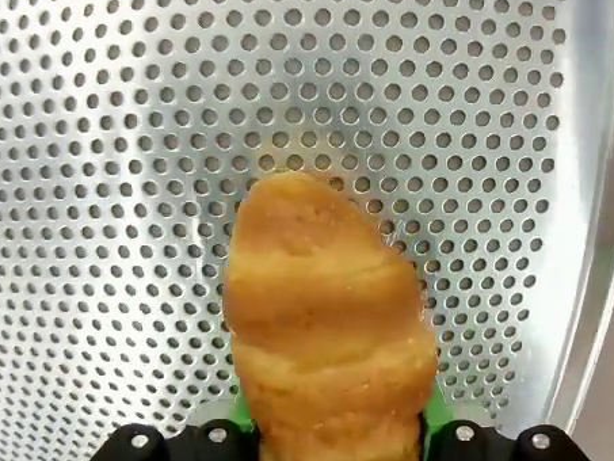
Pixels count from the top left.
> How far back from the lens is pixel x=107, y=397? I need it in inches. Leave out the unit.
7.0
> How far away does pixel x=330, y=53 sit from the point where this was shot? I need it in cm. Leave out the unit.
13.3
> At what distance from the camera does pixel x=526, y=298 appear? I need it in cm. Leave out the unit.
16.3
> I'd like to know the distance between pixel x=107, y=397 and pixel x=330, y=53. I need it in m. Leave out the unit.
0.151
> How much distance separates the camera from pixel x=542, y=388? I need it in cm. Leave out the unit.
17.8
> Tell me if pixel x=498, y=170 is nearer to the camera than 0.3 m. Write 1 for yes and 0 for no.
1
